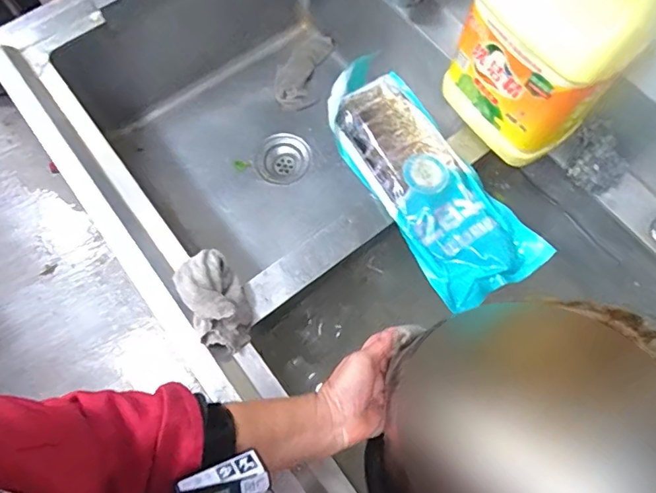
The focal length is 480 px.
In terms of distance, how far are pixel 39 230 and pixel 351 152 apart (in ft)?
4.033

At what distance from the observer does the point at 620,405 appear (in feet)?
1.171

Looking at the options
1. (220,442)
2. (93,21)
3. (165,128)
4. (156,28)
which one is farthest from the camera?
(165,128)

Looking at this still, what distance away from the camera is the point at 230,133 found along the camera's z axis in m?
1.008

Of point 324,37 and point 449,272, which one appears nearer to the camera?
point 449,272

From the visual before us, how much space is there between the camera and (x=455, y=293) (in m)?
0.625

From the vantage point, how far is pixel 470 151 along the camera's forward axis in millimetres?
711

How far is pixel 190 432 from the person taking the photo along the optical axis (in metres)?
0.372

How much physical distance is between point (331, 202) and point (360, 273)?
0.274 meters

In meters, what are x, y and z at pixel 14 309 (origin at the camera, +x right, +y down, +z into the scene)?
(-0.944, 0.189, 1.435)

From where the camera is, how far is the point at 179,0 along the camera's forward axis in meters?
0.865

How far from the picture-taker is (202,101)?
3.356 feet

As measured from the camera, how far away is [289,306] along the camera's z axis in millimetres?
707

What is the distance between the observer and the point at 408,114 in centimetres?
70.0

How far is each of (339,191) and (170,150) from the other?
1.183 feet

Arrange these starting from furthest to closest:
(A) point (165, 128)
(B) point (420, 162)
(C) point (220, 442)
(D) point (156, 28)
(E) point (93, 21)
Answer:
(A) point (165, 128), (D) point (156, 28), (E) point (93, 21), (B) point (420, 162), (C) point (220, 442)

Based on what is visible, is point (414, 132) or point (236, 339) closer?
point (236, 339)

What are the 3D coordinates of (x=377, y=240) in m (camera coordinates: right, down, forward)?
(0.074, -0.009, 0.720)

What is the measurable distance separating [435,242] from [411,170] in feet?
0.346

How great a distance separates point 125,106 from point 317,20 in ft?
1.524

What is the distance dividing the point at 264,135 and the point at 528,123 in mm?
563

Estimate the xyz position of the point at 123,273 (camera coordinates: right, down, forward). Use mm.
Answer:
(-631, 83, 1473)

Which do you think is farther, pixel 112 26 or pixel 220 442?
pixel 112 26
